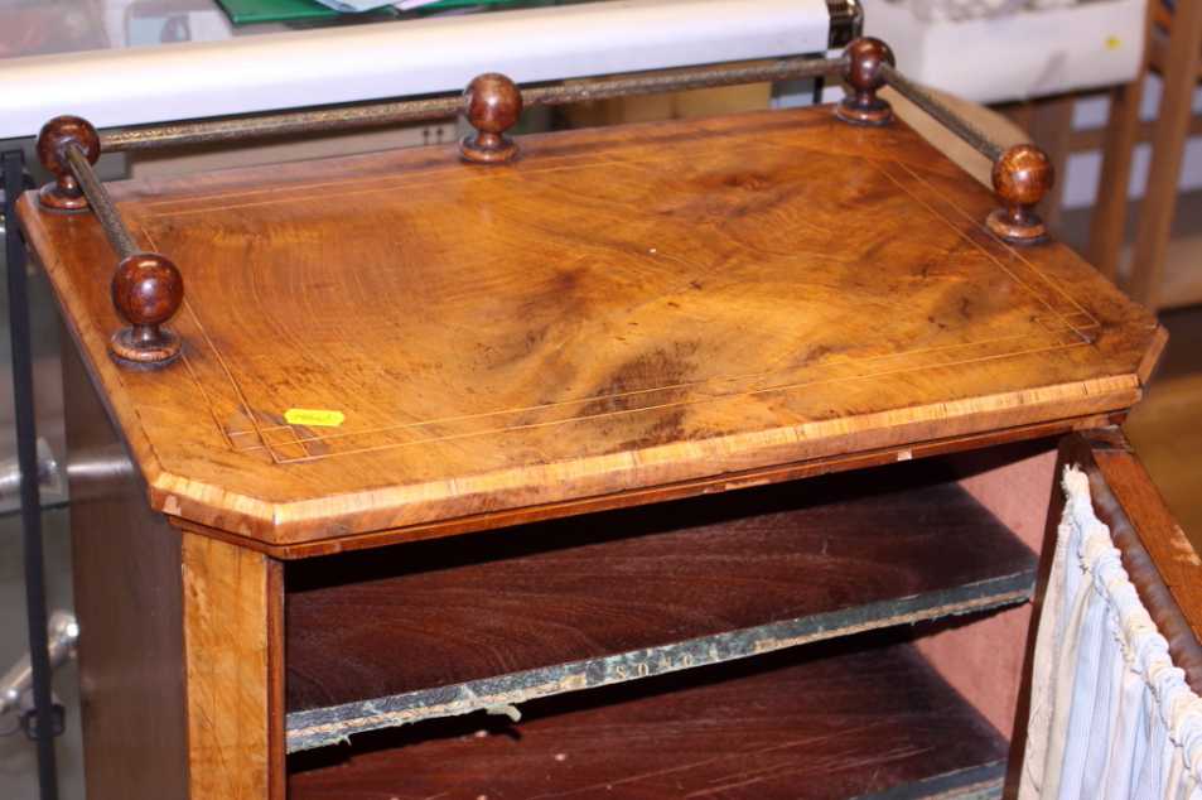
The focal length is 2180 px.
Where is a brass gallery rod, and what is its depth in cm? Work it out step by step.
Location: (453, 107)
Edges: (100, 143), (846, 62)
Size in pixels = √((846 - 100)² + (143 - 62)²) = 750 px
Actual size ≈ 43.5 cm
Distance from the camera = focal length · actual size / size in pixels = 2180 · 43.5 / 750 = 126.4 cm
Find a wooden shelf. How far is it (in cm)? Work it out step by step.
Location: (633, 593)
Edges: (290, 654), (1007, 533)
Size in pixels = √((1007 - 290)² + (654 - 533)²) = 727 px
Actual size ≈ 41.2 cm
Distance from the camera = focal length · actual size / size in pixels = 2180 · 41.2 / 727 = 123.5 cm
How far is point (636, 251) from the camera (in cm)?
121.8
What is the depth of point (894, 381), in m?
1.108
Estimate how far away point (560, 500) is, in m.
1.043
